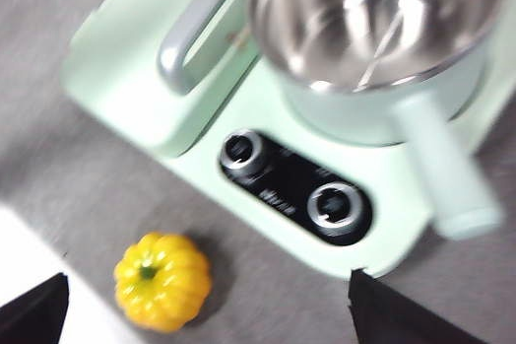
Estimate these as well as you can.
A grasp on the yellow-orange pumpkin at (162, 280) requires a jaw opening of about eight centimetres.
